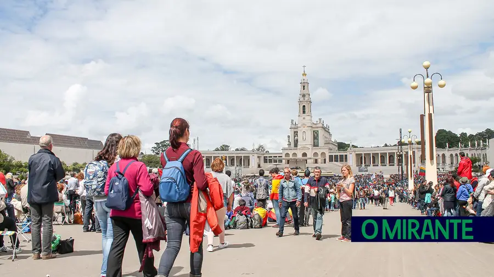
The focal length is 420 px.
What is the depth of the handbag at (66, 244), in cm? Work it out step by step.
Edge pixels: (57, 249), (73, 249)
Physical span ~ 27.1 cm
Span in the image = 73 - 57 = 16 px
Depth = focal length * physical span / span in the image = 420 * 27.1 / 16 = 711.4 cm
